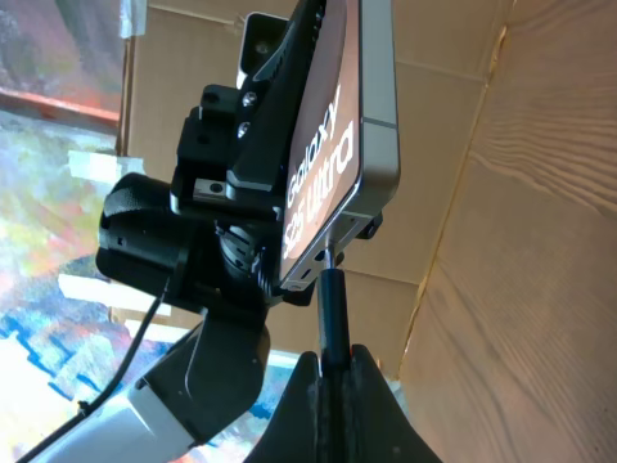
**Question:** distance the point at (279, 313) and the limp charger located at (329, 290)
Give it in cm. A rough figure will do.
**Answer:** 75 cm

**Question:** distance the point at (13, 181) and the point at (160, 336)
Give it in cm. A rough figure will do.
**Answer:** 41 cm

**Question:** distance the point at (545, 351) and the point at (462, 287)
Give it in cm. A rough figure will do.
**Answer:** 23 cm

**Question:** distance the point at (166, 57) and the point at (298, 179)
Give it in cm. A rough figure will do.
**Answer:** 68 cm

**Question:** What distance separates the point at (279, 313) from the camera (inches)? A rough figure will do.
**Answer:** 32 in

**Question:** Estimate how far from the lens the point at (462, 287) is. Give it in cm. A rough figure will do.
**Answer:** 61 cm

